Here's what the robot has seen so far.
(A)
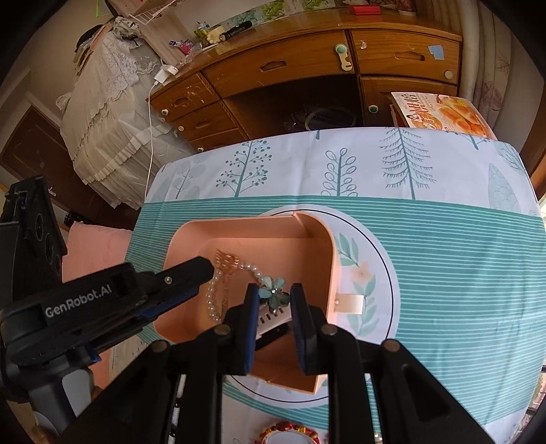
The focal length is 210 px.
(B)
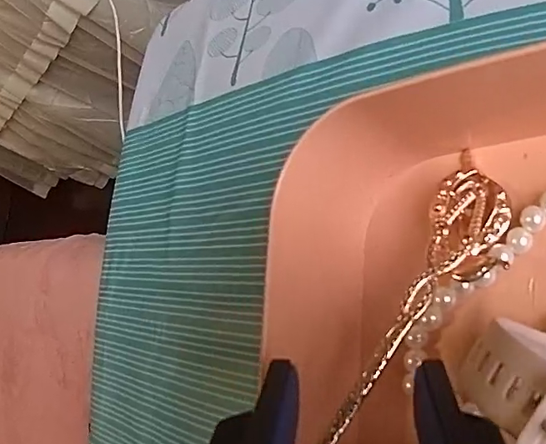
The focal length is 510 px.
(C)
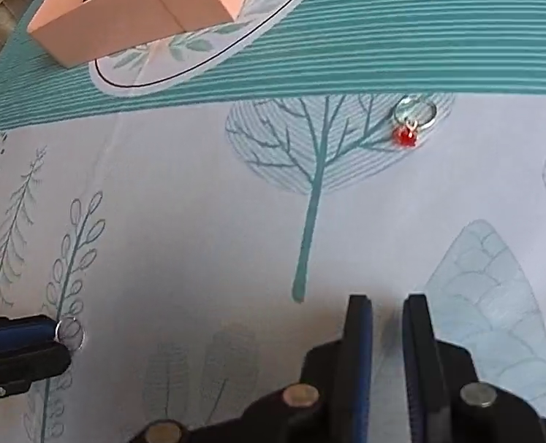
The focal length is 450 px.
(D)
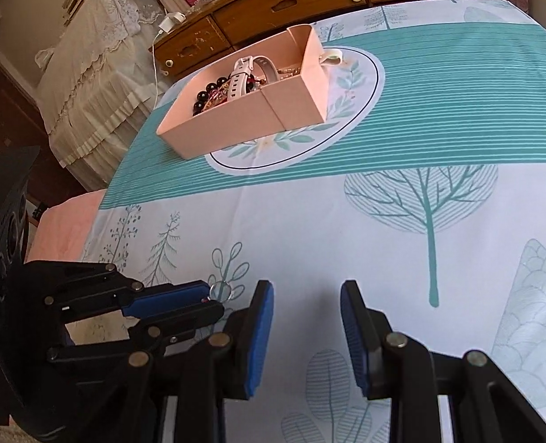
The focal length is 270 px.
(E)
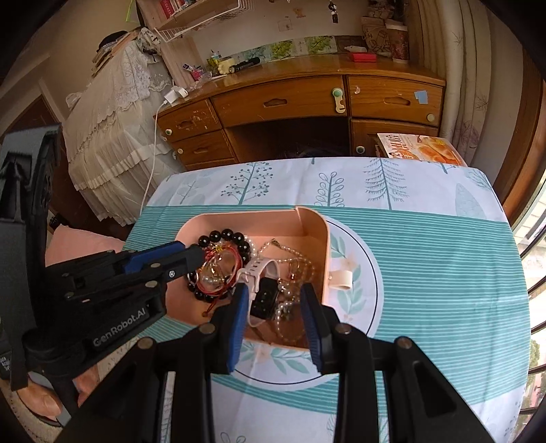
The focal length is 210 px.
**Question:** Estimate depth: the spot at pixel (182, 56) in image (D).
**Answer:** It's 35.2 inches away.

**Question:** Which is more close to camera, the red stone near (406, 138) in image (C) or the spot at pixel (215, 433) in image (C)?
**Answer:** The spot at pixel (215, 433) in image (C) sits closer.

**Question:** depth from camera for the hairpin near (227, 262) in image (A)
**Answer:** That's 9.0 inches.

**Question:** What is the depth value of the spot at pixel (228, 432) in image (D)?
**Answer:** The camera is 5.0 inches from the spot at pixel (228, 432) in image (D).

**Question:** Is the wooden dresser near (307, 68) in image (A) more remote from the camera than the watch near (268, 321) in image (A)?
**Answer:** yes

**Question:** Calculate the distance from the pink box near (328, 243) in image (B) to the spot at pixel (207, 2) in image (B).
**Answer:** roughly 8.9 inches

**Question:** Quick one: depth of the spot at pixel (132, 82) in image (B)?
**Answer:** Its depth is about 46.0 inches.

